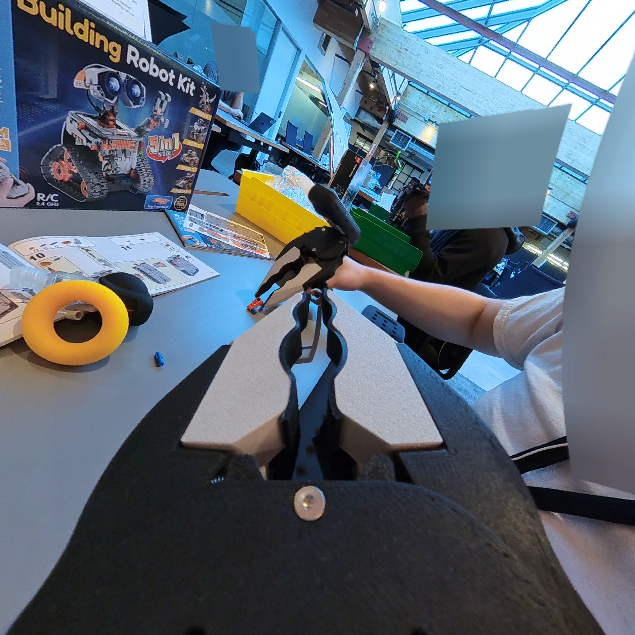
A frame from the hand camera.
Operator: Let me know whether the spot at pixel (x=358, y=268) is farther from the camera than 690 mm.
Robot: no
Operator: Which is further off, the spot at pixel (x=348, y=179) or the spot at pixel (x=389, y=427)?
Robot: The spot at pixel (x=348, y=179) is the farther one.
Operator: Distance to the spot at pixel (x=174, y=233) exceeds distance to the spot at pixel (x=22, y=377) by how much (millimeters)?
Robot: Estimated 262 mm.
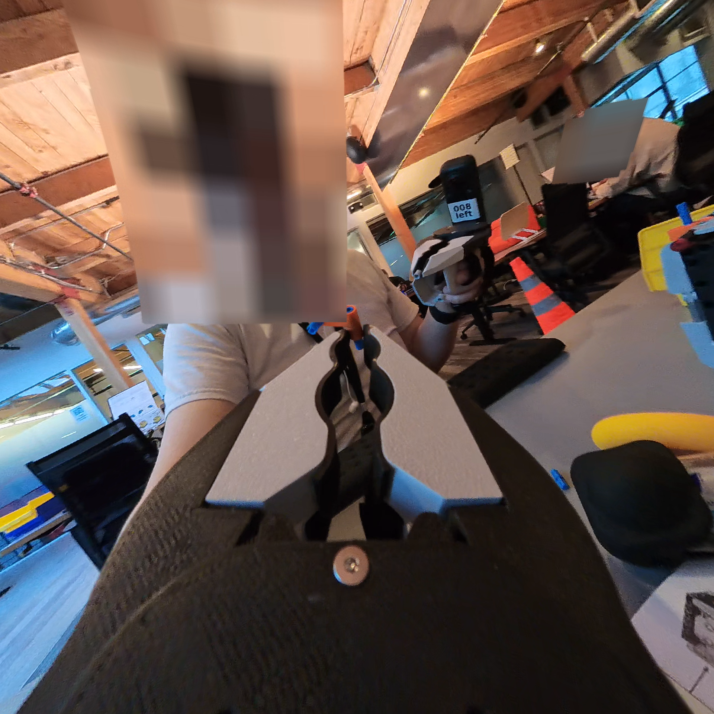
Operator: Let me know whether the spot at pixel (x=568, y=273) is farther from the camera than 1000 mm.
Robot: yes
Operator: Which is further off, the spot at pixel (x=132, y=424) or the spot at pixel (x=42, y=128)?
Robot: The spot at pixel (x=42, y=128) is the farther one.
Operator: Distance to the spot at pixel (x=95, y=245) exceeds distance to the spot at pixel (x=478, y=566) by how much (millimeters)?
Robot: Estimated 3994 mm.
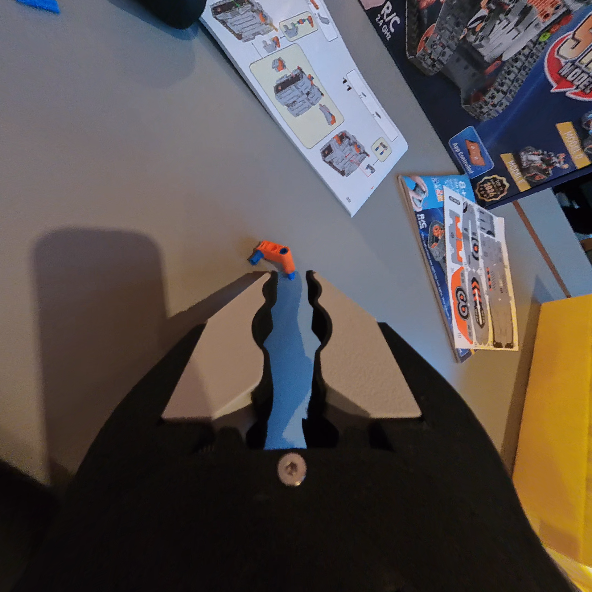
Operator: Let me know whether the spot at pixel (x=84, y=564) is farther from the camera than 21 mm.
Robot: yes
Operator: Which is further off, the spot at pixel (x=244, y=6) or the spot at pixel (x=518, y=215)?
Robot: The spot at pixel (x=518, y=215) is the farther one.
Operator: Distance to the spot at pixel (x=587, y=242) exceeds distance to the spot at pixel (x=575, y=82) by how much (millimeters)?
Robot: Estimated 1622 mm.
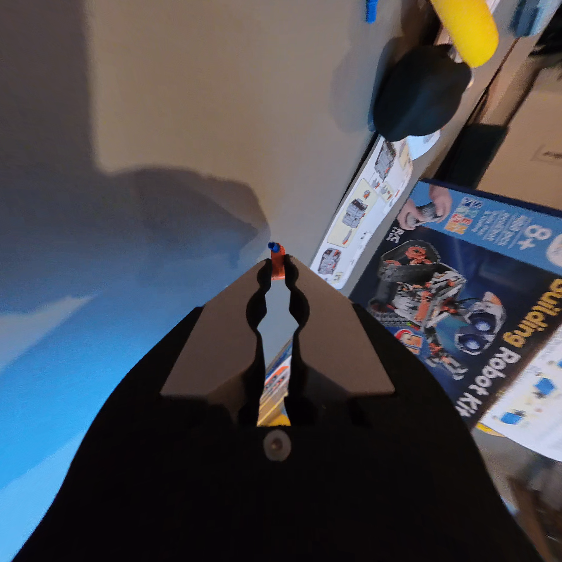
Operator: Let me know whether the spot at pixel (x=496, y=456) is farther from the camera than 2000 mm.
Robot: yes
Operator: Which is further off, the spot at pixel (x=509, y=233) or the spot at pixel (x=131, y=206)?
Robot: The spot at pixel (x=509, y=233) is the farther one.
